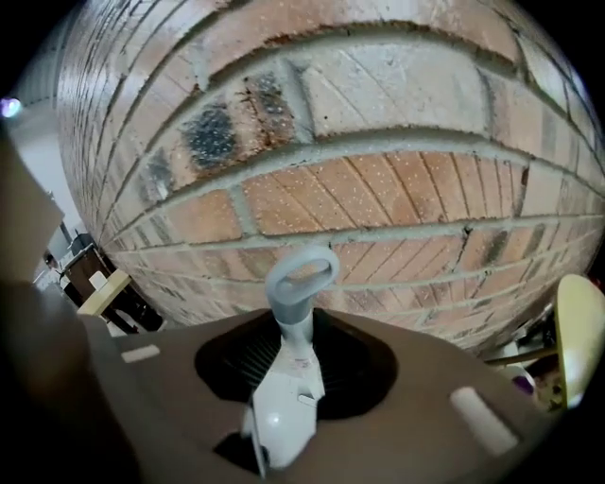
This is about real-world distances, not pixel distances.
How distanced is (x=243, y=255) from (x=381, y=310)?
17.1 cm

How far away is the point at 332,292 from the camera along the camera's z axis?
0.476ft

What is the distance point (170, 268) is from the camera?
219 mm

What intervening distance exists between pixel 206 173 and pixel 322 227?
3.98 inches

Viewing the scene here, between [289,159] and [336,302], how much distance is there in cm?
15.1

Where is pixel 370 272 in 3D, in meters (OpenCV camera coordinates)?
(0.061, 0.030, 0.119)

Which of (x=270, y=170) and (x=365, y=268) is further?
(x=365, y=268)

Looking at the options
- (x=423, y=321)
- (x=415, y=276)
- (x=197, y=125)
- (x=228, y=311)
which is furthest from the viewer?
(x=228, y=311)

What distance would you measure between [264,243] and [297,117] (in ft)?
0.32

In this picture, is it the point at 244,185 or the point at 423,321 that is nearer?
the point at 244,185

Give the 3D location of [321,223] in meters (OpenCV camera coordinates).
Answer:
(0.014, -0.012, 0.102)

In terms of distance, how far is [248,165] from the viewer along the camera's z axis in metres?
0.09

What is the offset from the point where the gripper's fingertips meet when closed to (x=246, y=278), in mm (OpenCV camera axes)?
(-61, -6, 58)

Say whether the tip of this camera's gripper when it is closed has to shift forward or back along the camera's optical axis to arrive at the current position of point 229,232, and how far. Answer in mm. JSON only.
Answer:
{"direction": "forward", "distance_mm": 20}

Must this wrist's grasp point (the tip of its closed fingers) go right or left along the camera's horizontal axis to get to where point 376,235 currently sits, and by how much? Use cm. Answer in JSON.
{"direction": "right", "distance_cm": 6.2}

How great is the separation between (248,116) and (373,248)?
12.6 cm

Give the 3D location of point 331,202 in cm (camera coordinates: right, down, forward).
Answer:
(1.9, -2.5, 9.1)

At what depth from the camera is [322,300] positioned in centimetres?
15.6

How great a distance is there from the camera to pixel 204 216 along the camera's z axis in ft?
0.40

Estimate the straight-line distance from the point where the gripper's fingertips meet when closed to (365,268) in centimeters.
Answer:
6.9

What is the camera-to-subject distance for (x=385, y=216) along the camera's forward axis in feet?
0.29

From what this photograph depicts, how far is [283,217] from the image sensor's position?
10.6cm

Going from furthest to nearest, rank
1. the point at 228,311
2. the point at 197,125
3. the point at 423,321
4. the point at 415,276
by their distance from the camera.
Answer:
the point at 228,311 → the point at 423,321 → the point at 415,276 → the point at 197,125

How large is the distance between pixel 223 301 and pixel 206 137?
0.811 feet

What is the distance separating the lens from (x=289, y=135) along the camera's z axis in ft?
0.24

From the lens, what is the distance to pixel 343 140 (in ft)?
0.22

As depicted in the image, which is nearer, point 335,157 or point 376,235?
point 335,157
